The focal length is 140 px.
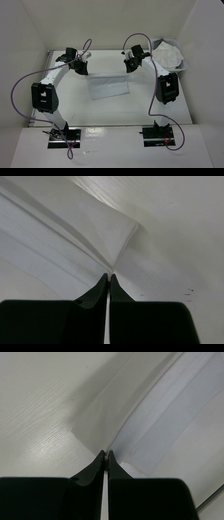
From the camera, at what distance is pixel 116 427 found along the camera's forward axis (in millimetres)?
271

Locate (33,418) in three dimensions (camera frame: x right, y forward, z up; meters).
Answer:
(-0.140, 0.245, 0.033)

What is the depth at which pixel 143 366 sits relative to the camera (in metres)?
0.258

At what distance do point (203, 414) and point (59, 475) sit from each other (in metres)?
0.347

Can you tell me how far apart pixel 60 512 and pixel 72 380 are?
0.826 ft

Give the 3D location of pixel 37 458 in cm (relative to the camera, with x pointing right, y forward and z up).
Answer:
(-14.1, 25.9, -4.0)

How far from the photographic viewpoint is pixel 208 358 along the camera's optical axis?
0.914ft

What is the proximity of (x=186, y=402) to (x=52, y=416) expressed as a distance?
276 millimetres

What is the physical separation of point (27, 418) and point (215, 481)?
470mm

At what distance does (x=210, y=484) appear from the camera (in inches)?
14.36

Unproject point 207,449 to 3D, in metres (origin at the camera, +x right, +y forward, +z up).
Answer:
(0.239, 0.339, -0.030)

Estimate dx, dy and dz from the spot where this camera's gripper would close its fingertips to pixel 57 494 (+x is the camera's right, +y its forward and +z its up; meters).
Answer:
(-0.006, -0.118, 0.003)

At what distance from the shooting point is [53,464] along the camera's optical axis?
26.8cm

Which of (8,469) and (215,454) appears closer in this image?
(8,469)

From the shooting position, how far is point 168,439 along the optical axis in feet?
1.005

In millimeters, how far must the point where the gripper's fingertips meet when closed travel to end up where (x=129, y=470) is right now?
169

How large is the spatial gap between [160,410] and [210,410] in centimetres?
14.2

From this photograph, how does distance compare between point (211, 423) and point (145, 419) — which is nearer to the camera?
point (145, 419)

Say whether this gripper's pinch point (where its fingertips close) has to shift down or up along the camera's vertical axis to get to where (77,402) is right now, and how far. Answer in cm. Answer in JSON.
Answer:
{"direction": "up", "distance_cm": 8.1}

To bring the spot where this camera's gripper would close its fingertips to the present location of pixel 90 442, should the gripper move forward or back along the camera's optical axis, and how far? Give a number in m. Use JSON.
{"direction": "forward", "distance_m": 0.123}

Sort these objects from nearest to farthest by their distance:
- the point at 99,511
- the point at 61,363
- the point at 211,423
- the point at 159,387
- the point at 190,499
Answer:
the point at 190,499, the point at 99,511, the point at 61,363, the point at 159,387, the point at 211,423

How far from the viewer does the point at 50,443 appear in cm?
25.9

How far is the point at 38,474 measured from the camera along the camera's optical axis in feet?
0.870

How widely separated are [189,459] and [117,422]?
207 millimetres

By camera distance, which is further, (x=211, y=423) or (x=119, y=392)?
(x=211, y=423)

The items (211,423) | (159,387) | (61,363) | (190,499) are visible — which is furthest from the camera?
(211,423)

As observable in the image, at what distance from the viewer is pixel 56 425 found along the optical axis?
255 millimetres
